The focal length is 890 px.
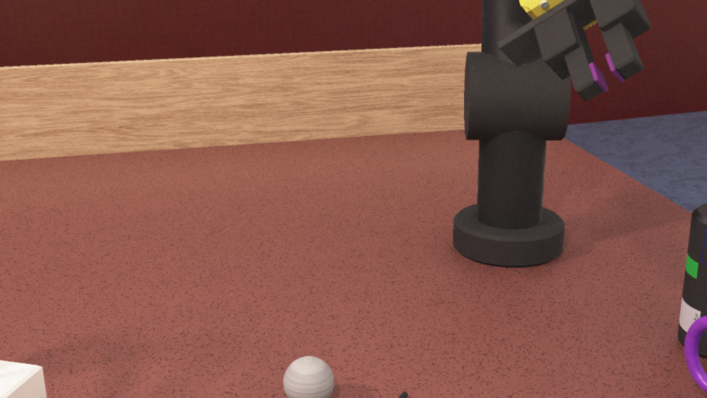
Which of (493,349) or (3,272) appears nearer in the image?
(493,349)

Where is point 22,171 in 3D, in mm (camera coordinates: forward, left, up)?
(1287, 477, 39)

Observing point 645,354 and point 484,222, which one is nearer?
point 645,354

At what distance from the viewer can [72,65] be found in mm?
1327

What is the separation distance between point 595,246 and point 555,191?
0.194 m

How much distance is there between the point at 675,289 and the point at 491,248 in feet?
0.610

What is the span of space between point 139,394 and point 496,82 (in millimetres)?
453

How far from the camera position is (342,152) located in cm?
136.2

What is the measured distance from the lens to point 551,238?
938 millimetres

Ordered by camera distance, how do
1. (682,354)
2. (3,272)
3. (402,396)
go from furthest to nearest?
(3,272), (682,354), (402,396)

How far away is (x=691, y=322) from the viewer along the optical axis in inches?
29.62

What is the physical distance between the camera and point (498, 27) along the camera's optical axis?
0.907m

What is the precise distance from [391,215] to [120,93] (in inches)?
19.93

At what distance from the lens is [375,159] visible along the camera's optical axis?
132.3 centimetres

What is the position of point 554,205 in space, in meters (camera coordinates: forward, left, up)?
(1.122, -0.252, -0.008)

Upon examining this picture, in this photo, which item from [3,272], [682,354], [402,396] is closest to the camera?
[402,396]

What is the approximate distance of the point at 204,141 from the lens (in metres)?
1.400

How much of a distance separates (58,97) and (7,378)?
2.651 feet

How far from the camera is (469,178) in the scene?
123.4 centimetres

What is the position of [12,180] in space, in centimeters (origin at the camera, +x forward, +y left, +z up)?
(124.8, 47.7, 2.6)

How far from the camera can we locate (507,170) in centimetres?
92.9

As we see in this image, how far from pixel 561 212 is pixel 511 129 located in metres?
0.229
